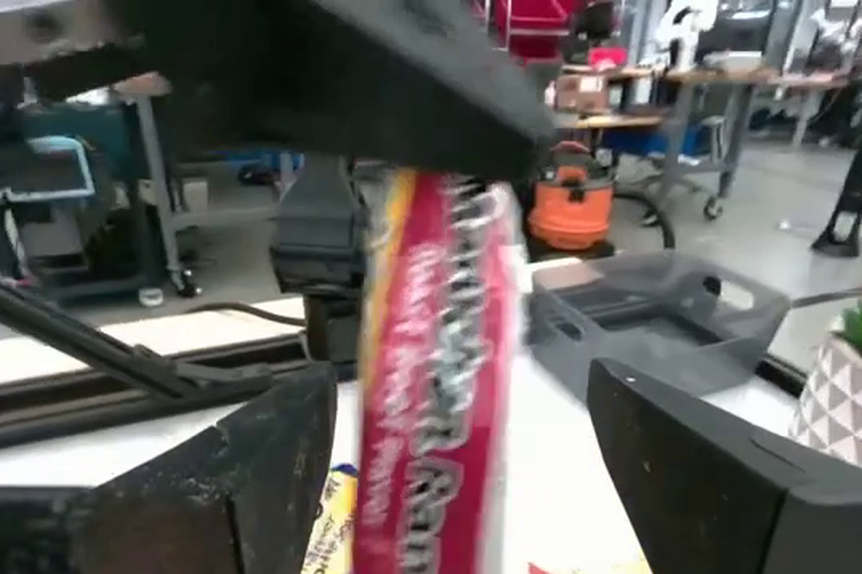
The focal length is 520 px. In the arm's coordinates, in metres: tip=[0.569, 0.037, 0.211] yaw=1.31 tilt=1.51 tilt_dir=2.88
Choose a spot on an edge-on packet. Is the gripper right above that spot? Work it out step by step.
Edge-on packet: at (433, 369)
Going straight down, the gripper lands at: (460, 379)
Offset right in the image ~ -0.006 m
Offset up in the image ~ -0.010 m
Image right, in the arm's axes = (cos(yaw), sin(yaw)) = (cos(1.31), sin(1.31)) = (0.258, 0.966)
Image up, in the arm's axes = (-sin(yaw), cos(yaw)) = (-0.966, 0.258)
Move = offset right * image right + offset up * image up = -0.006 * (0.258, 0.966) + (-0.010) * (-0.966, 0.258) = (0.008, -0.008) m
Target = tip + move = (0.569, 0.037) + (0.008, -0.008) = (0.577, 0.029) m
Length of the move = sqrt(0.008**2 + (-0.008)**2) = 0.011 m
Lined up (within 0.02 m)? 0.011 < 0.02, so yes
